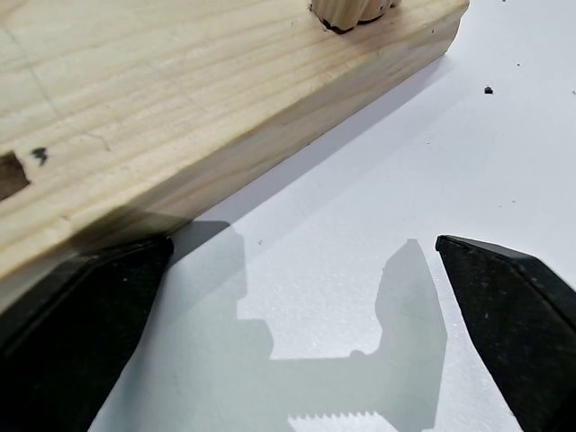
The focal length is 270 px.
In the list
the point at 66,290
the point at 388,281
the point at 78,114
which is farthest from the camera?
the point at 388,281

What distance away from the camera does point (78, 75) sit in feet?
0.283

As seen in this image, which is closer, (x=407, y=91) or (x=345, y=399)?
(x=345, y=399)

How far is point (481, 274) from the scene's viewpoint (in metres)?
0.074

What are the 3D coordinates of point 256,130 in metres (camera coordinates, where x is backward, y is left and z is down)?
(-0.089, 0.013, -0.032)

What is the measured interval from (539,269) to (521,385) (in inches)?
1.04

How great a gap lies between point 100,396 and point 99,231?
0.041 meters

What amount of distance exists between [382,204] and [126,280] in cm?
9.6

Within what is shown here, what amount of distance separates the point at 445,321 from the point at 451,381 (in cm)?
1.9

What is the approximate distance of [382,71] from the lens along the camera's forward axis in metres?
0.121

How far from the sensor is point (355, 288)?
4.05 inches

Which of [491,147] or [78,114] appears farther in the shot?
[491,147]

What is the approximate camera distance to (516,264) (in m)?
0.064

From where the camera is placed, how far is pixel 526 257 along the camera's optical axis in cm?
6.5

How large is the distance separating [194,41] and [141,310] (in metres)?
0.093

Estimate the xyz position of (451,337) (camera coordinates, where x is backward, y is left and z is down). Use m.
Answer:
(-0.099, -0.055, 0.039)

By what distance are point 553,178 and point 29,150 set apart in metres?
0.205

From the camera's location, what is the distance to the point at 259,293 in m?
0.098

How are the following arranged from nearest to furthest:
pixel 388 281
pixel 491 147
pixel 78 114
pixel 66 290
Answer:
pixel 66 290 < pixel 78 114 < pixel 388 281 < pixel 491 147

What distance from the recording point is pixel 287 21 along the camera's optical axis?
109 millimetres

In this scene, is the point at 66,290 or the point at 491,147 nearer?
the point at 66,290

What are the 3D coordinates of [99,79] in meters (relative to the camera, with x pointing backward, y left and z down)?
(-0.086, 0.063, -0.047)

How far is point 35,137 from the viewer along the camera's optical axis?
76 mm
